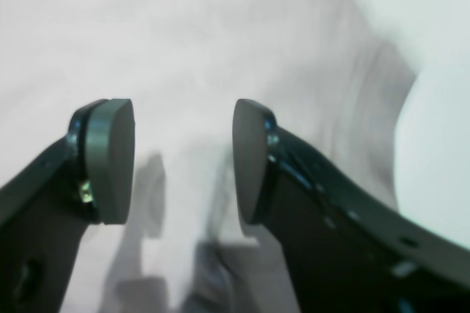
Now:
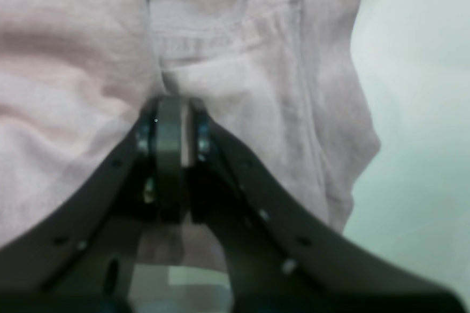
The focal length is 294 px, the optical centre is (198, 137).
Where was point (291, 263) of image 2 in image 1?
on the gripper
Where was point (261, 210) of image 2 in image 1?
on the gripper
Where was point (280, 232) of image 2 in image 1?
on the gripper
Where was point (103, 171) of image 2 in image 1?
on the gripper
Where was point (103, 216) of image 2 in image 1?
on the gripper
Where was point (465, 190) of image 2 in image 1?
out of view
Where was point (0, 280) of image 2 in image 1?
on the gripper
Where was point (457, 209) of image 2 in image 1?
out of view
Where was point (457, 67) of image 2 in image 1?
out of view
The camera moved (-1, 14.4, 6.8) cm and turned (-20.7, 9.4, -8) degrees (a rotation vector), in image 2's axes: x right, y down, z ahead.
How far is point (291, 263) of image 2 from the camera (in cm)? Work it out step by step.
Match in image 1: it moves with the camera, so can't triangulate
Depth ≈ 5.4 cm
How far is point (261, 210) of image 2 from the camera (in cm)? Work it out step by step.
Match in image 1: it moves with the camera, so can't triangulate
Depth ≈ 6.6 cm
